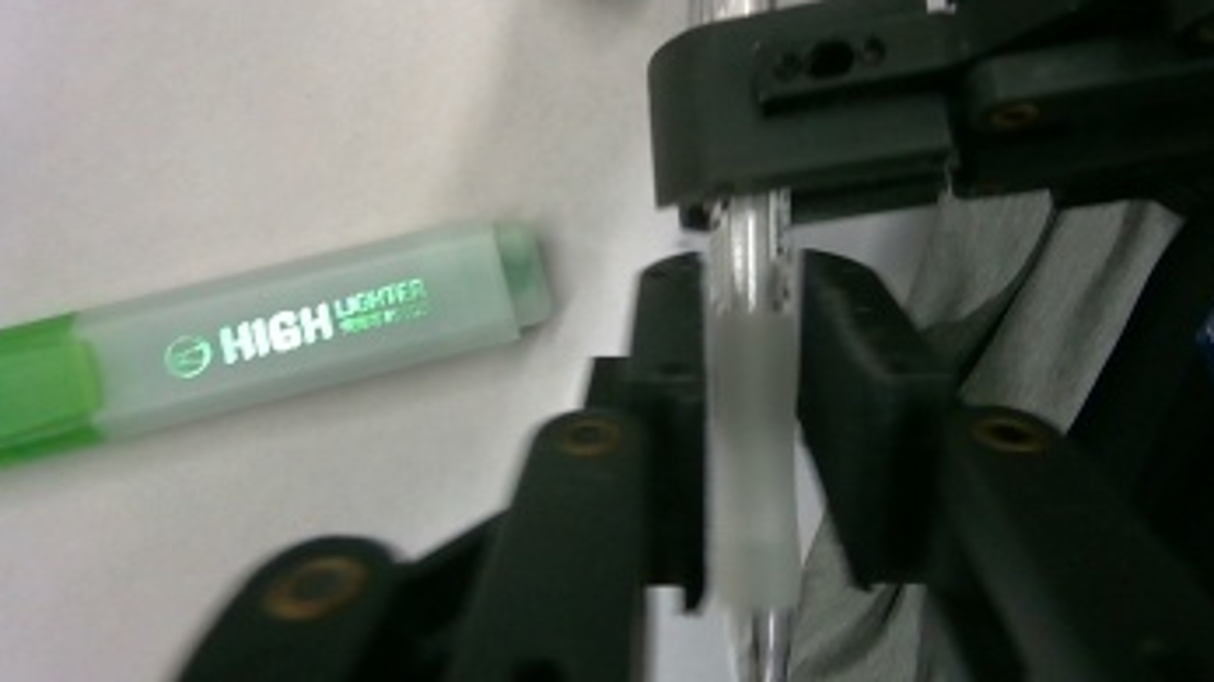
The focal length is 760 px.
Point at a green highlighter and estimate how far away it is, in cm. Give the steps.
Location: (152, 361)
Endpoints: (226, 281), (254, 404)
Size in the image = sqrt((254 - 226)**2 + (404 - 281)**2) = 126 px
Real size ~ 2.3 cm
Distance = focal length * real size / size in the image = 760 * 2.3 / 126 = 13.9 cm
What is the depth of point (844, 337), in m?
0.081
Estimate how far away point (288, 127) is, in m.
0.152
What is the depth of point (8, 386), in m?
0.127
